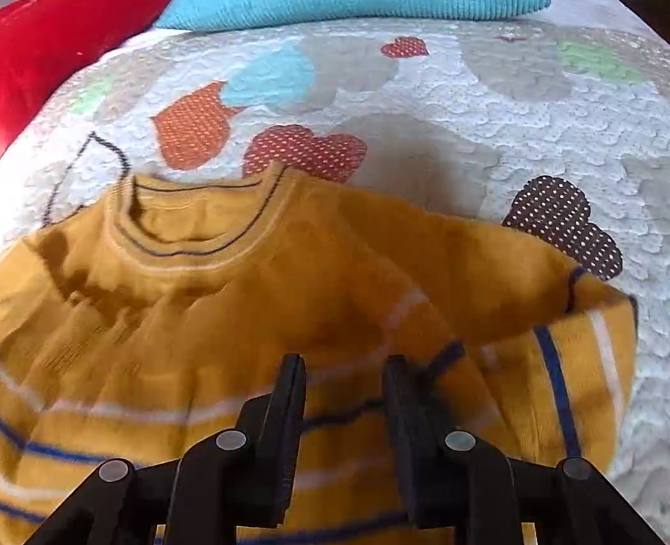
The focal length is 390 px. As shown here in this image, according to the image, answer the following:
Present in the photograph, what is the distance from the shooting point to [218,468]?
0.066 meters

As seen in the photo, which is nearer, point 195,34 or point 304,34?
point 304,34

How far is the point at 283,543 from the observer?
10.1 cm

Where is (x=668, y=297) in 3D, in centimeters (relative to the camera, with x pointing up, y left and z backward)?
(-1.5, -17.9, -15.4)

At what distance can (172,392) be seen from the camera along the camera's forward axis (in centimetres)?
12.7

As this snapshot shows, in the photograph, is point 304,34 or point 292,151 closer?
point 292,151

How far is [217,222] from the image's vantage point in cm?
22.5

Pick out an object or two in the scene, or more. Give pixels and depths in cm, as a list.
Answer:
- sweater [195, 321]: 14.9 cm
- patterned quilt [666, 180]: 18.7 cm

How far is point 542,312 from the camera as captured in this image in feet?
0.478

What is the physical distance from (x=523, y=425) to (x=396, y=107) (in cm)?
22.9

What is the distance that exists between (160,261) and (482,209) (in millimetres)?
186

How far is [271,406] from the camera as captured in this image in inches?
3.56

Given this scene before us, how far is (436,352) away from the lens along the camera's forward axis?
0.387ft

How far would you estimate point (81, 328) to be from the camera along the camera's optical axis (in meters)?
0.161

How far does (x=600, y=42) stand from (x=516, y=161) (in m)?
0.244

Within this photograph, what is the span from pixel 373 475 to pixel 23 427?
5.37 inches

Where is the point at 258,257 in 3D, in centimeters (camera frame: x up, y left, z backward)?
(0.8, 3.9, -19.7)

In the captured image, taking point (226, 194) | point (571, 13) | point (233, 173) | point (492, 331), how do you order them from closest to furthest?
point (492, 331)
point (226, 194)
point (233, 173)
point (571, 13)
